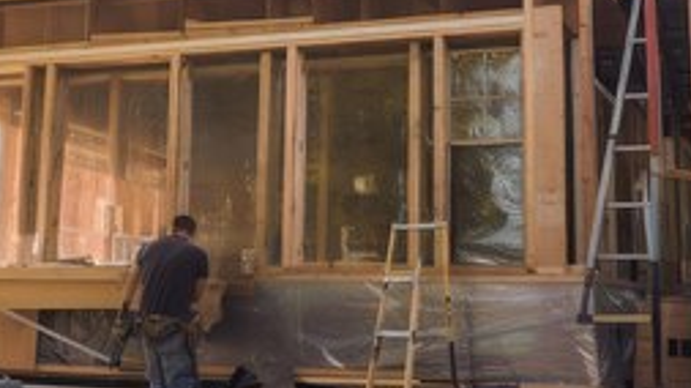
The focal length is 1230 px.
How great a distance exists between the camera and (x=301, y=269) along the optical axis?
11191 millimetres

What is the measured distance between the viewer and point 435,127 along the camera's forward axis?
11.2 meters

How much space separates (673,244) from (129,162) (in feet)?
23.6

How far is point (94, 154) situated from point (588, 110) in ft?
16.4

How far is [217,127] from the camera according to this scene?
1203 cm

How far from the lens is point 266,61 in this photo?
11.7 meters

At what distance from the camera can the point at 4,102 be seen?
13.8m

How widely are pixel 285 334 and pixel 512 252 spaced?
6.97ft

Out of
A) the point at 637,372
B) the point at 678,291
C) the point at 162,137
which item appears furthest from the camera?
the point at 678,291

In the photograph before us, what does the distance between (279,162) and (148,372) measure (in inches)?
97.6

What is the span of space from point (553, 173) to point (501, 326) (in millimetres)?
1358

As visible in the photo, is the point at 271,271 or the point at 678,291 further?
the point at 678,291

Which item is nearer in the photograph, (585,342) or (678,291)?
(585,342)

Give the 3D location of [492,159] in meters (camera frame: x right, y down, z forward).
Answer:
(1.31, -0.31, 11.09)

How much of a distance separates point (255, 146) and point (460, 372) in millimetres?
2995

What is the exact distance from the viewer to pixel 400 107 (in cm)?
1147

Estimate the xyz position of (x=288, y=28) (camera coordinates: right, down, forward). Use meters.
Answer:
(-0.55, -1.58, 11.69)

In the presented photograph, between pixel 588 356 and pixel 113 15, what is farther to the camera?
pixel 113 15

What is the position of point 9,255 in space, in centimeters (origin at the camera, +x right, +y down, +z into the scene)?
(-343, 63, 1252)

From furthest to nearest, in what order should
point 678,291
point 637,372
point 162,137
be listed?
point 678,291
point 162,137
point 637,372

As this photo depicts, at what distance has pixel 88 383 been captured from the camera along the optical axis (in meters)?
11.8

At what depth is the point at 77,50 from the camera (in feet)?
40.6

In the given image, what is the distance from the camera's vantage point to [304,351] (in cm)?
1098
